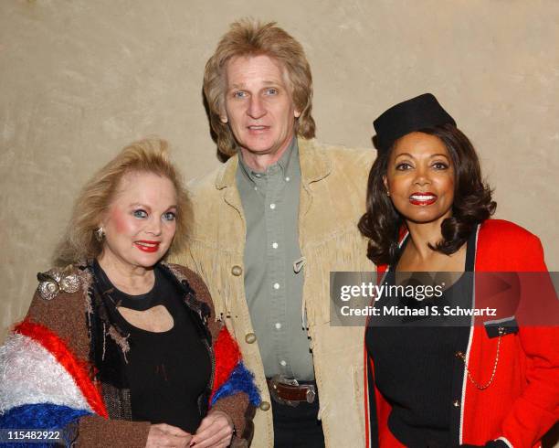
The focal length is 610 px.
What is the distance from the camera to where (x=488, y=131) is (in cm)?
311

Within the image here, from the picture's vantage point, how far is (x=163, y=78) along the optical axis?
316cm

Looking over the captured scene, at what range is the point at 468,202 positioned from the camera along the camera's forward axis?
7.77 ft

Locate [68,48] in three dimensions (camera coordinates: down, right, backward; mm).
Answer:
(-906, -1085, -3133)

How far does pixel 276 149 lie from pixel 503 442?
1.51 meters

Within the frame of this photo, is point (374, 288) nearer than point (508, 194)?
Yes

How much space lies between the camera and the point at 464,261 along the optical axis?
2352mm

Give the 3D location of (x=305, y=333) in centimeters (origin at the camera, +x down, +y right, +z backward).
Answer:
(49, 12, -272)

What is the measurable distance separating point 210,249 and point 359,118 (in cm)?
105

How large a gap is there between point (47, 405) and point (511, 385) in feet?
5.39

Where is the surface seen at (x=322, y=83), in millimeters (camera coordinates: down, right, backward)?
(-725, 224, -3146)

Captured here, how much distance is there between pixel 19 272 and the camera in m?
3.26

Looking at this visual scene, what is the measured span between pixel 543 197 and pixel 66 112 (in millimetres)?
2519

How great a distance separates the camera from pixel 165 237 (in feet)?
7.95

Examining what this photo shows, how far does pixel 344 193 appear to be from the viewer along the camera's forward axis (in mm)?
2818

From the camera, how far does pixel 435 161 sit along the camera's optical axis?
236 centimetres

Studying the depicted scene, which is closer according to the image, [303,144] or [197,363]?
[197,363]

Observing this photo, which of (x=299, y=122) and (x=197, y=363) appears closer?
(x=197, y=363)

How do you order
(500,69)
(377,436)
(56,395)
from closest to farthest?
(56,395) → (377,436) → (500,69)

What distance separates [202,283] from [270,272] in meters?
0.31

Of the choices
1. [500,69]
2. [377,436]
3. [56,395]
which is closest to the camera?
[56,395]

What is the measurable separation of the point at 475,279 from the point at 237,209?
3.63 ft

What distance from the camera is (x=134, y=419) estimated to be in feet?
7.25
